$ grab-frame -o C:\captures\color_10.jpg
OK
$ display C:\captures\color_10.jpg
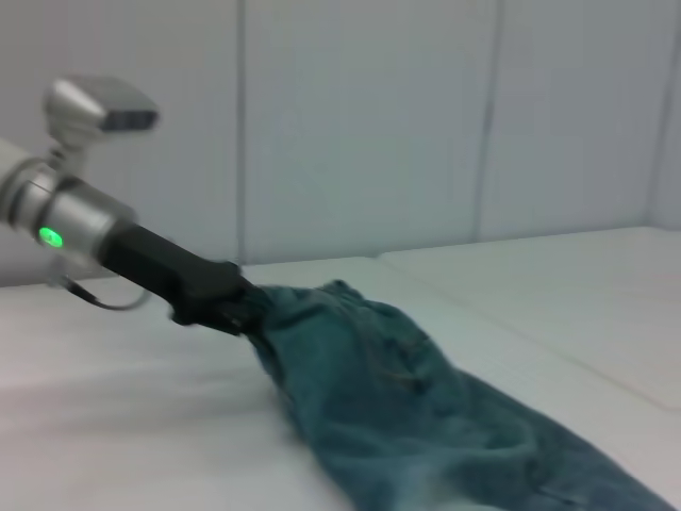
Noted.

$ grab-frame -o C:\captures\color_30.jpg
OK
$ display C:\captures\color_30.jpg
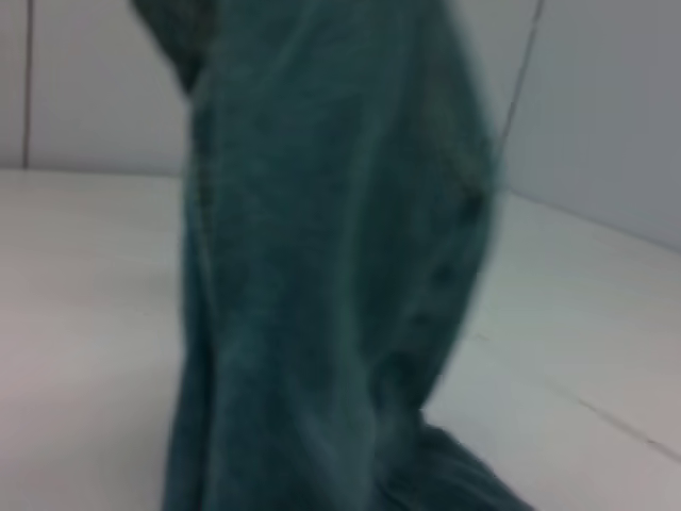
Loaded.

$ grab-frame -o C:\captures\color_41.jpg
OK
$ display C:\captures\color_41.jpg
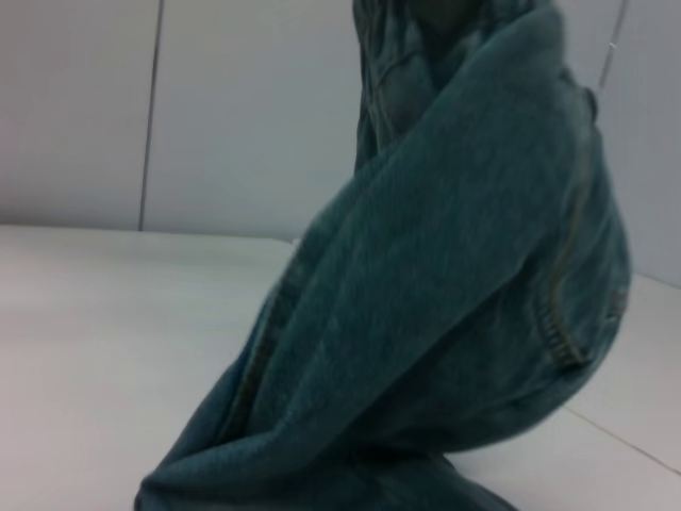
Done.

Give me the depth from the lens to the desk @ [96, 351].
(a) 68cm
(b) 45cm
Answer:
b
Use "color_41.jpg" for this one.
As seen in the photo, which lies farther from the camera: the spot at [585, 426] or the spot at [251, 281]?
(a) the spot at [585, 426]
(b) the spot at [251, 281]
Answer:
b
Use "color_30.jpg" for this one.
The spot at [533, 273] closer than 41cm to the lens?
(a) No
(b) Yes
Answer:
a
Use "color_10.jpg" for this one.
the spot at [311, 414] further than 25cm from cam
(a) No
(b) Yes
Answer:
b
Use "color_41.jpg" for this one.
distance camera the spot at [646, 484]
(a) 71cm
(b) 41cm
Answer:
b
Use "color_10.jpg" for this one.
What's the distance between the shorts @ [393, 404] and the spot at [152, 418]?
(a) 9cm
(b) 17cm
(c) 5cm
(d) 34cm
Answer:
b
